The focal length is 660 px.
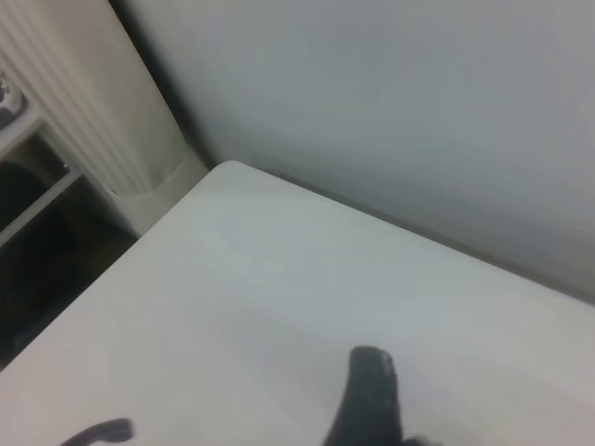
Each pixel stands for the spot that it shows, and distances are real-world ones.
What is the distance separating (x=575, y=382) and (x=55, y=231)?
71.24 inches

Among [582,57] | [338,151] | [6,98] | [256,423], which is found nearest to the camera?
[582,57]

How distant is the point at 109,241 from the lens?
2185 millimetres

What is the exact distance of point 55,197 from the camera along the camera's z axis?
182.2cm

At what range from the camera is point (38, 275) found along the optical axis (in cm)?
209.0

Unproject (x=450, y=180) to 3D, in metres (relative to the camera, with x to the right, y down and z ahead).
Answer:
(0.166, -0.046, 0.719)

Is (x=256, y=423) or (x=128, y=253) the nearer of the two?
(x=256, y=423)

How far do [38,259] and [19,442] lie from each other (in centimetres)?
140.0

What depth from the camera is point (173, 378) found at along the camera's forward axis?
0.744m

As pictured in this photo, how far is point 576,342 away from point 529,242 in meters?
0.140

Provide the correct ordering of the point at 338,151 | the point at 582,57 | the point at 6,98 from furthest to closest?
the point at 6,98 > the point at 338,151 > the point at 582,57

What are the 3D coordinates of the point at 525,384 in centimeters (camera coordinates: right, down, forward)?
(20.0, 14.1, 58.8)

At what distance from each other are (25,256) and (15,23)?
1408 millimetres

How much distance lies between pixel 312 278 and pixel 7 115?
1259 millimetres

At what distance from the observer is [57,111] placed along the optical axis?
890 millimetres

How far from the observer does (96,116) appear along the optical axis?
34.89 inches

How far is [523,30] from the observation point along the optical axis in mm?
500

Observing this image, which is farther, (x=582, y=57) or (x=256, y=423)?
(x=256, y=423)

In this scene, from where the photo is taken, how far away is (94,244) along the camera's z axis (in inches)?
84.96

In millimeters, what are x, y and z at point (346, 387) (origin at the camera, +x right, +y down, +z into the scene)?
(48, 160, 650)

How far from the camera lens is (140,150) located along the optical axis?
0.965m

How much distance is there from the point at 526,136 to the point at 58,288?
1.806 m

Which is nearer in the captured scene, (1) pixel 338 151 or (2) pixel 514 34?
(2) pixel 514 34
